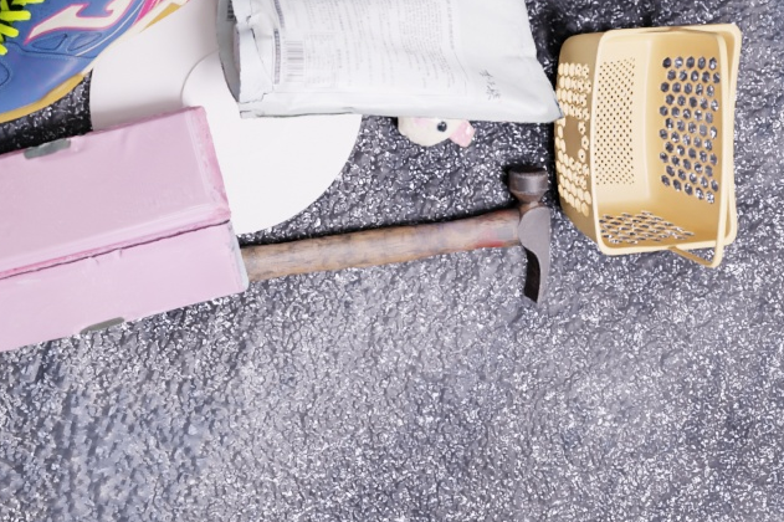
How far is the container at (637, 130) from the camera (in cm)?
93.0
